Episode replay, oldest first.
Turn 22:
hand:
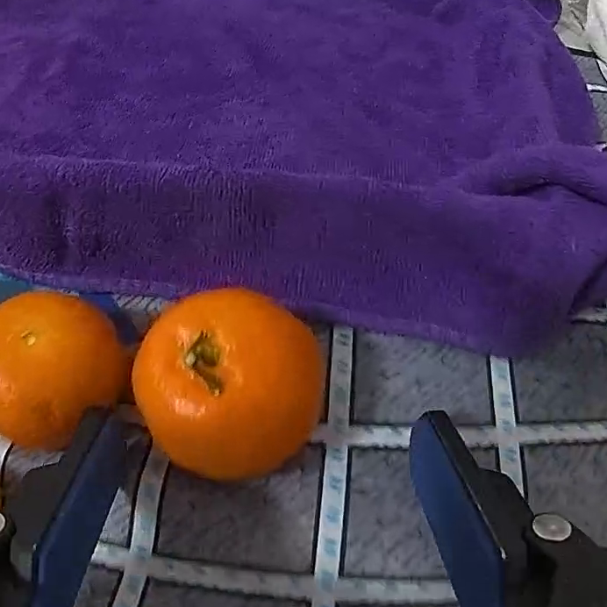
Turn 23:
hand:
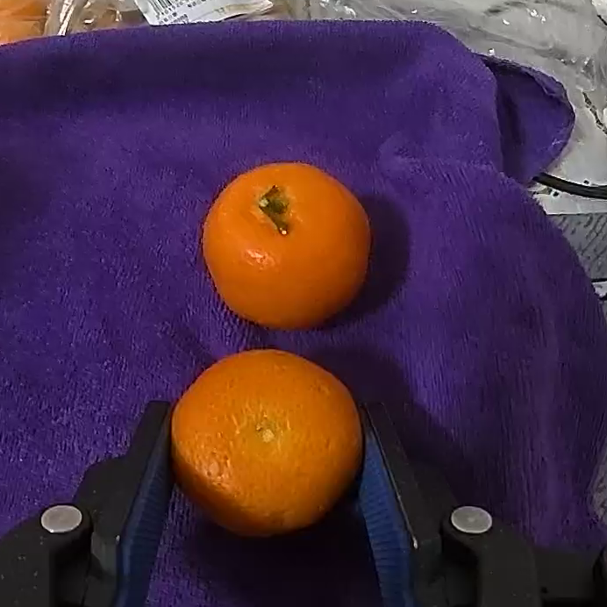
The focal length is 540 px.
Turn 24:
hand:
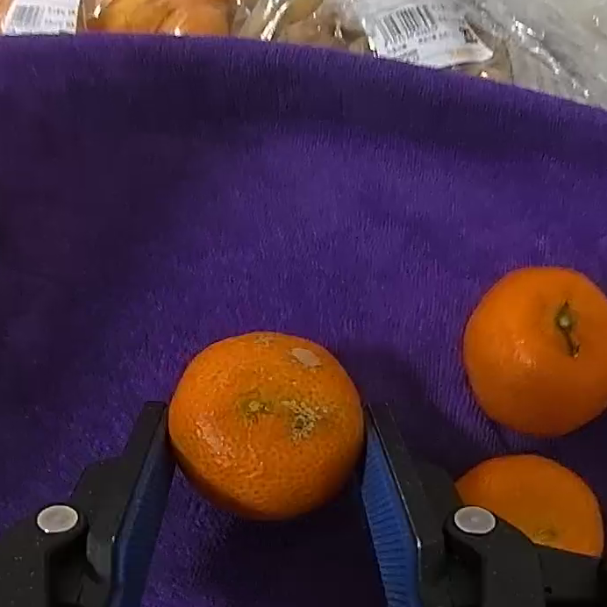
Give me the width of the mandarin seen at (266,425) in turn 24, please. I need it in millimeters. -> approximately 40 mm
